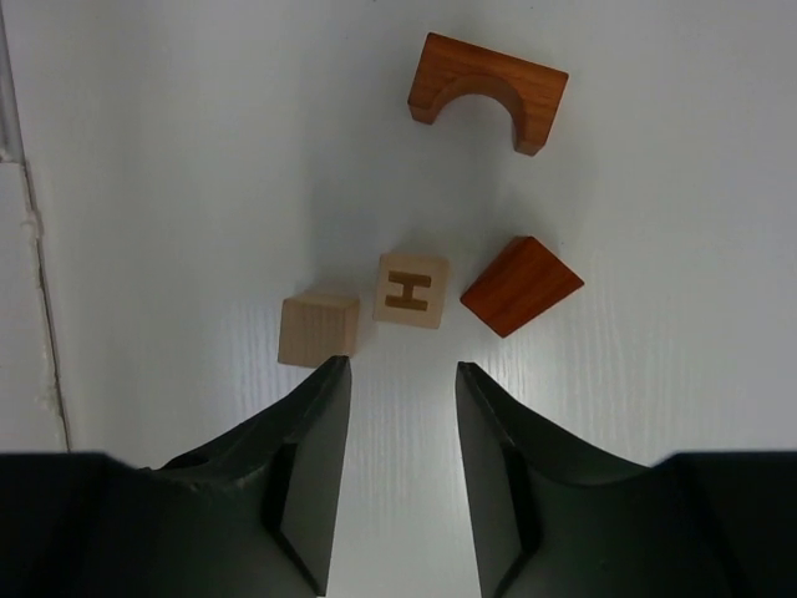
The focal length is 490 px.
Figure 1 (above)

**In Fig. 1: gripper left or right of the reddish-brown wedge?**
left

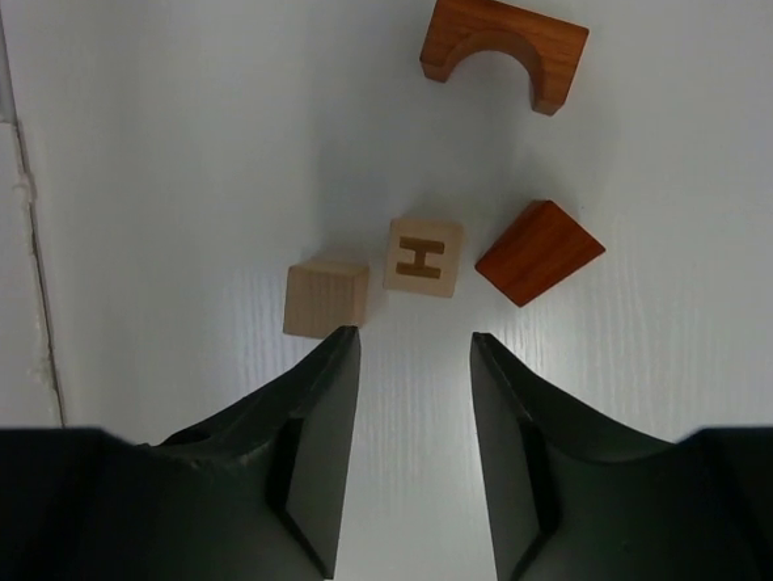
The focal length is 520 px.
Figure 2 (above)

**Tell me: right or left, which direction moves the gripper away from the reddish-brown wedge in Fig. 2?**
left

